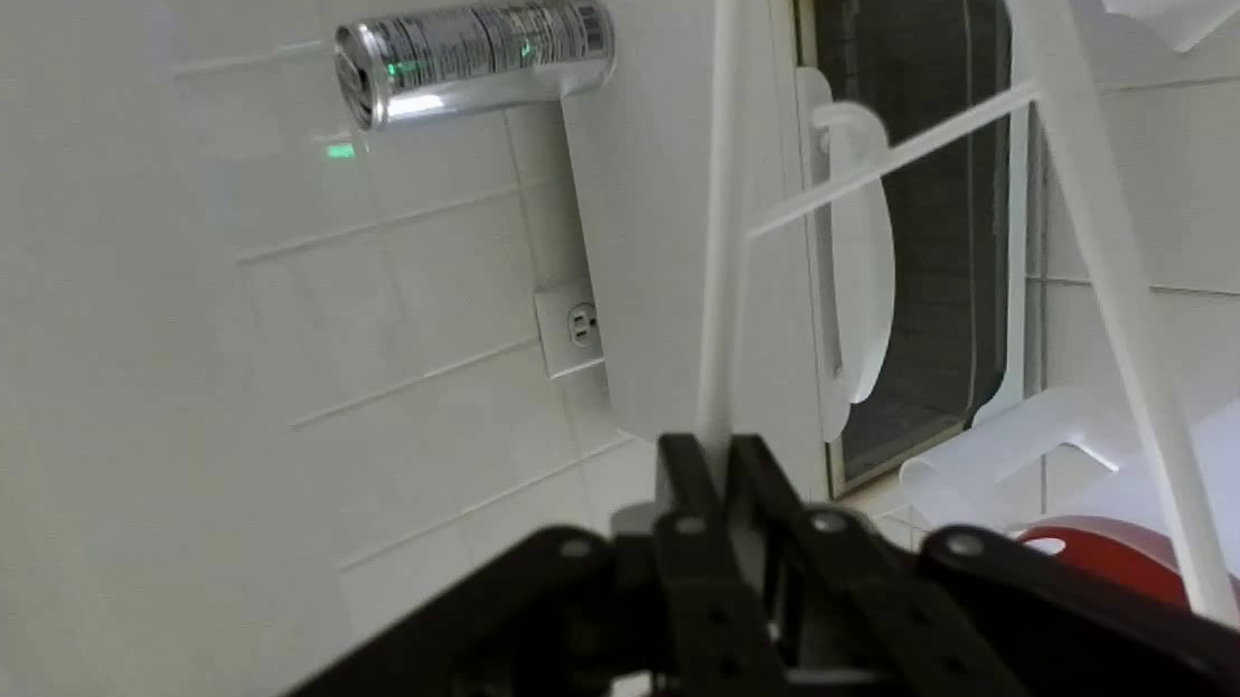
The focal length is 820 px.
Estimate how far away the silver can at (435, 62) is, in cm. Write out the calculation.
True size ≈ 16.2 cm
Opposite edges: (339, 78), (612, 34)
Size in the image = √((612 - 339)² + (78 - 34)²) = 277 px
Depth = focal length · true size / size in the image = 820 · 16.2 / 277 = 48.0 cm
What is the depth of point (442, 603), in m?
0.107
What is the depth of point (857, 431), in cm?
50.9
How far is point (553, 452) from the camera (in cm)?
66.5
